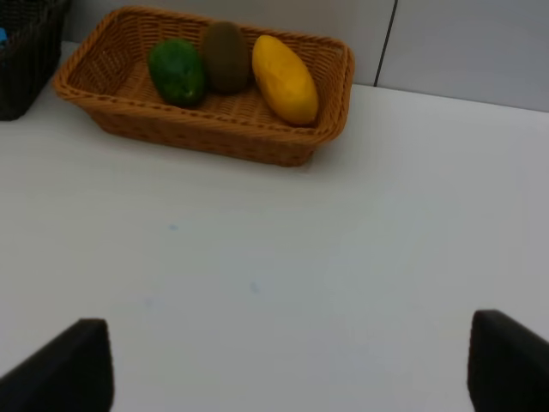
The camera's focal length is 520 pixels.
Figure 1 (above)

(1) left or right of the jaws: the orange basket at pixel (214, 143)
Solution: Left.
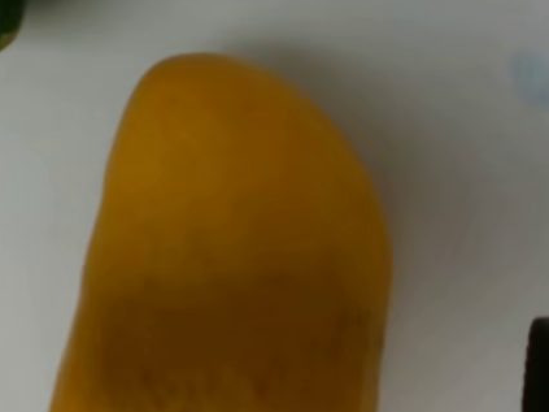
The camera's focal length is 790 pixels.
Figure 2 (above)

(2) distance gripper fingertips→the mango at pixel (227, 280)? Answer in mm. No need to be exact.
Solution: 18 mm.
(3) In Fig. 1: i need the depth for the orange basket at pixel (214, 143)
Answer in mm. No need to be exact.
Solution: 546 mm.
